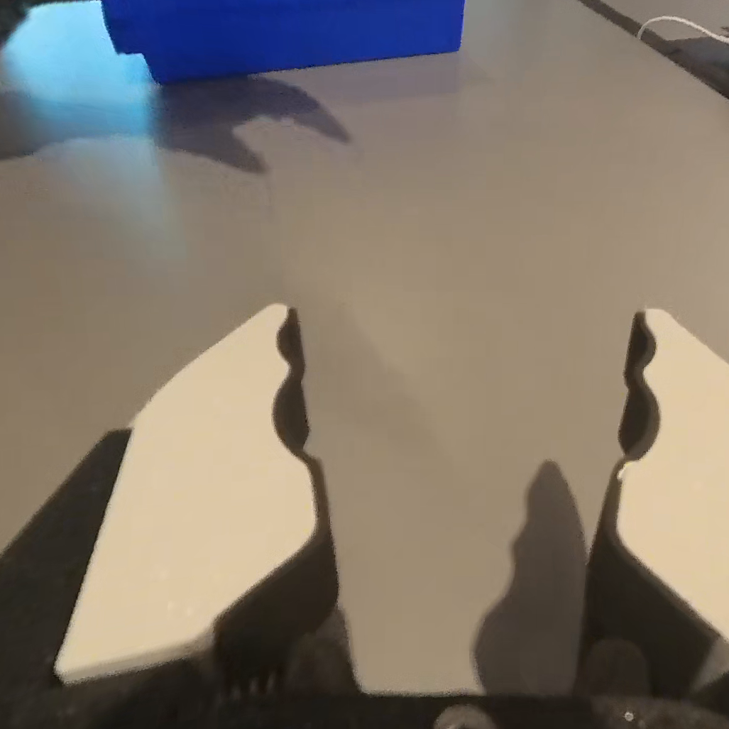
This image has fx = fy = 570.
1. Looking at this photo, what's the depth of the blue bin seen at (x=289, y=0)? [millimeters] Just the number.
465
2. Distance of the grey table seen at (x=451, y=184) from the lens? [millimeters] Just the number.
359
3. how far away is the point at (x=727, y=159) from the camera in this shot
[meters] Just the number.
0.351
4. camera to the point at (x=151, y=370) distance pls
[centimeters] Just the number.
27.6
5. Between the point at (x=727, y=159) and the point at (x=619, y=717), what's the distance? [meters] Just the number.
0.418
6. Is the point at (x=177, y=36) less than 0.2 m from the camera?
No.
